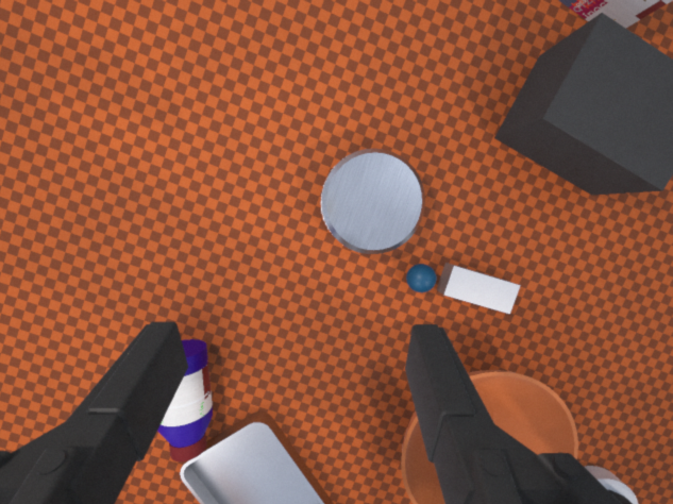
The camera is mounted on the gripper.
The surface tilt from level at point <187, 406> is 30 degrees.
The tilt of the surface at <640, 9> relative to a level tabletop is 90 degrees.
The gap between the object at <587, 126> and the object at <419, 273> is 5 inches.
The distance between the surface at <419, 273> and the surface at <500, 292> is 3 inches.
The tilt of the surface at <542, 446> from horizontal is 56 degrees.
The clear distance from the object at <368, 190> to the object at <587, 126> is 3 inches.
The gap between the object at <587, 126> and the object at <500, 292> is 4 inches.
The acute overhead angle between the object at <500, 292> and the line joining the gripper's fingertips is 16 degrees.
